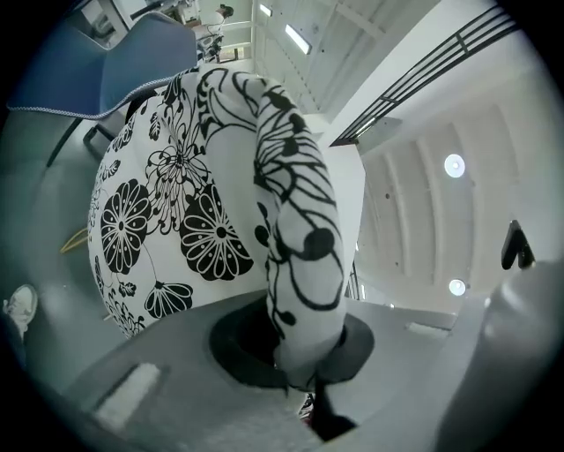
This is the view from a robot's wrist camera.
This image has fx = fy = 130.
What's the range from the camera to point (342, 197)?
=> 2.76 metres
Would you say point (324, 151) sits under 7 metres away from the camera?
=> yep
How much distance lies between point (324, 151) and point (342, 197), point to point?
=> 1.12 metres
